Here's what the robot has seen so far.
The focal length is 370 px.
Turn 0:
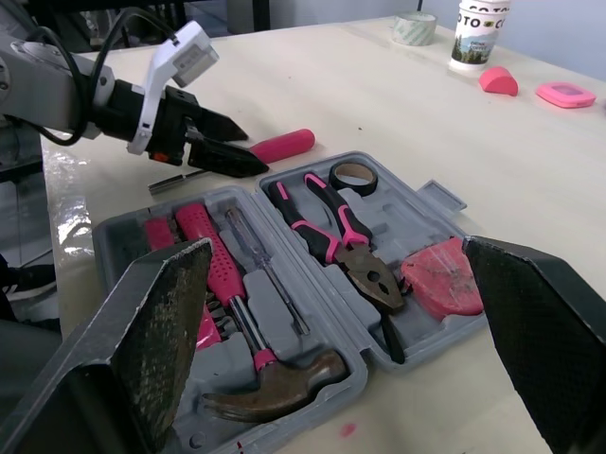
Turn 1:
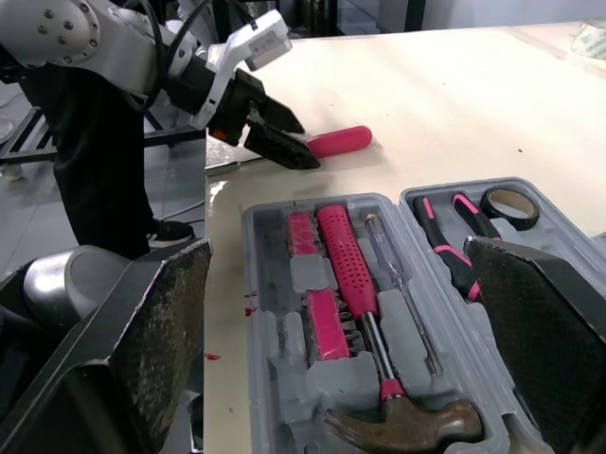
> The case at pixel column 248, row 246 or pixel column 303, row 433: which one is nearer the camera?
Pixel column 303, row 433
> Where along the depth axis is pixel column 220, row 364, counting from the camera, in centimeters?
21.6 centimeters
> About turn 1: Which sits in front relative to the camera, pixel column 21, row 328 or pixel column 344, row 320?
Pixel column 344, row 320
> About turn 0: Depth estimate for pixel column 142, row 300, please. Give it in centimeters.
6.3 centimeters
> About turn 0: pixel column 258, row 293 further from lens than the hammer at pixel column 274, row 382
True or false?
True
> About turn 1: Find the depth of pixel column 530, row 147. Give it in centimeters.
38.8 centimeters
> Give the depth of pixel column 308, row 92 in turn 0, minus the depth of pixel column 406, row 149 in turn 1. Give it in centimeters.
12.5 centimeters
